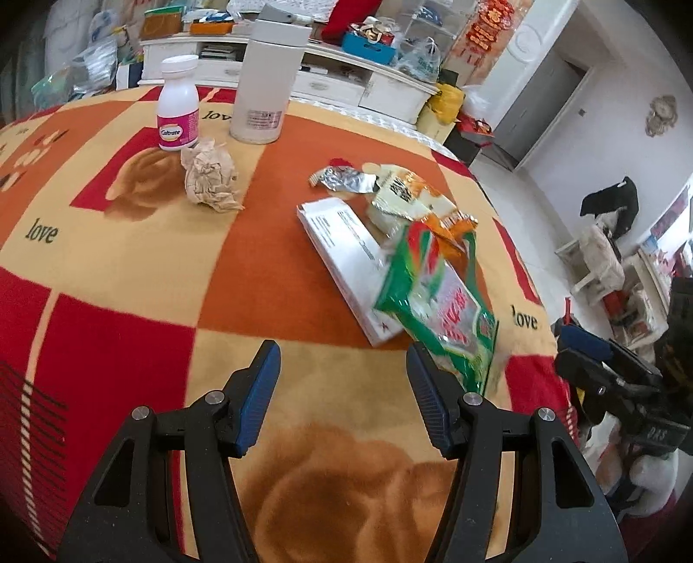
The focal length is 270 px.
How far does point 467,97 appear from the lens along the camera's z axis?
4.422ft

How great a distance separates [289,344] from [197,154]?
0.566 ft

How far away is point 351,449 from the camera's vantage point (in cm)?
13.8

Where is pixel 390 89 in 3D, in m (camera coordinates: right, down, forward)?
(0.285, -1.184, 1.306)

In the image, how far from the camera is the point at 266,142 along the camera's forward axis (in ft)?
0.899

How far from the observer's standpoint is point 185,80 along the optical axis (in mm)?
174

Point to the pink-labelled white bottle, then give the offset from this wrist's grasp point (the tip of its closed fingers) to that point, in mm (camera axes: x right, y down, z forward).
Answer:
(179, 109), offset (-168, -213, 60)

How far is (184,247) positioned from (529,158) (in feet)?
12.205

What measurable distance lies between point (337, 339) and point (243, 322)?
0.062 meters

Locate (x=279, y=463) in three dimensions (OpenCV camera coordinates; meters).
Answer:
(-0.035, 0.100, 0.121)

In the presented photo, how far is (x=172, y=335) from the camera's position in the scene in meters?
0.138

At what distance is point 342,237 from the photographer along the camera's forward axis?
0.195 metres

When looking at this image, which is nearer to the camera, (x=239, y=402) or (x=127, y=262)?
(x=239, y=402)

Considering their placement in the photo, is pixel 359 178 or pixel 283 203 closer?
pixel 283 203

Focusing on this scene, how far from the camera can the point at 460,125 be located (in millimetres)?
1495

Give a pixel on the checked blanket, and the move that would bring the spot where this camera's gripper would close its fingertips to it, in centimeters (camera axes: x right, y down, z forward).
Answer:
(130,277), offset (-14.9, -3.9, 1.3)

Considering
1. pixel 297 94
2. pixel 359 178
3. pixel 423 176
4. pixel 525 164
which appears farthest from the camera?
pixel 525 164

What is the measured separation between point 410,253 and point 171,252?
0.168 metres

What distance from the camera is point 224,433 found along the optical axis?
2.52 inches
